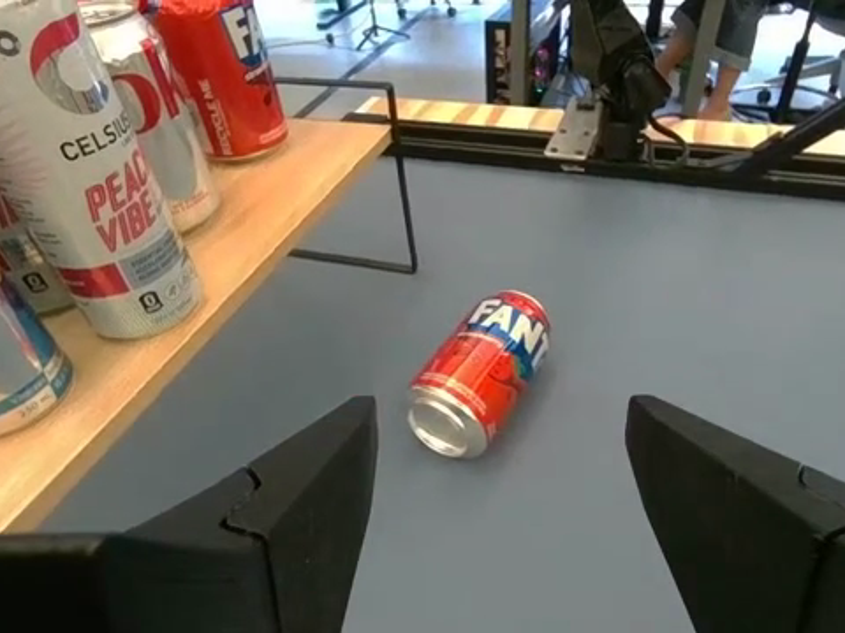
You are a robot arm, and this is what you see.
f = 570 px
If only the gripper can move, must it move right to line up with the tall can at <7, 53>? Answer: Nope
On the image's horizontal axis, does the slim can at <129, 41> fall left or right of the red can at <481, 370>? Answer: Left
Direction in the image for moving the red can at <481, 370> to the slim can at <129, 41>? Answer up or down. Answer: Up
